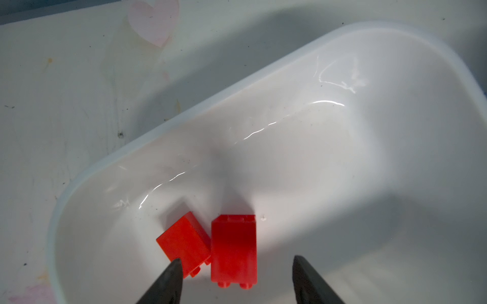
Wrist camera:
Is the white tub located at (329, 157) inside 0.07 meters of the manipulator's finger tips? Write 1 for yes and 0 for no. 0
How much left-right adjustment before the fingers are lined up with the red brick located at (233, 247) (metres)? left 0.002
distance from camera to the red brick located at (233, 247) (metres)? Digits only. 0.123
